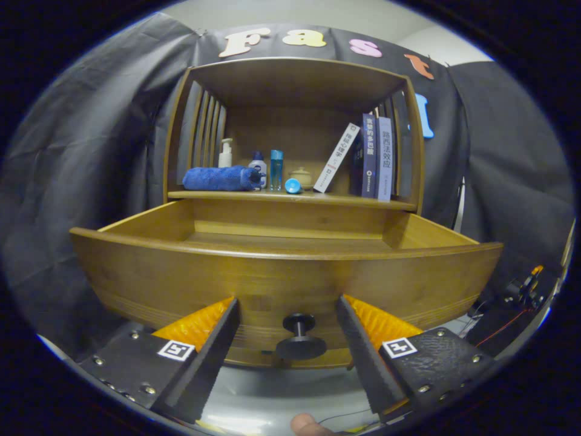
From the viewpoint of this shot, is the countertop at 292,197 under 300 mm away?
No

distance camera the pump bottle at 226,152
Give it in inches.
About 23.1 in

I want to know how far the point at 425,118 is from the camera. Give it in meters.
About 0.686 m

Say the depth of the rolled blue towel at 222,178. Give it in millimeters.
About 414 mm

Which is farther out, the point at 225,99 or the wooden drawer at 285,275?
The point at 225,99

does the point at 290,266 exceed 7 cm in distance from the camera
Yes

